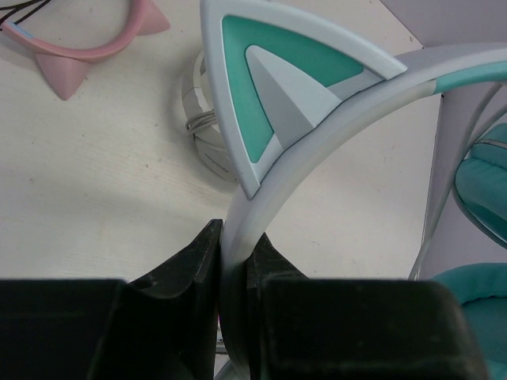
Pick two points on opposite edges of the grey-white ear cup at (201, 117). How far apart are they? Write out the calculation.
Real span ~ 13.6 cm
Opposite edges: (188, 68), (216, 173)
Span in pixels = sqrt((216 - 188)**2 + (173 - 68)**2) = 109 px
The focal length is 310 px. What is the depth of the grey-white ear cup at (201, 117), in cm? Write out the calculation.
Distance from the camera = focal length * real span / span in pixels = 310 * 13.6 / 109 = 38.7 cm
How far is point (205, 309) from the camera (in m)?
0.088
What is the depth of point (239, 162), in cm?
8.8
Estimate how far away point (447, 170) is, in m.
0.800
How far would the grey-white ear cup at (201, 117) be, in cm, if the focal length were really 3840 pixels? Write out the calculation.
Distance from the camera = focal length * real span / span in pixels = 3840 * 13.6 / 109 = 479.1 cm
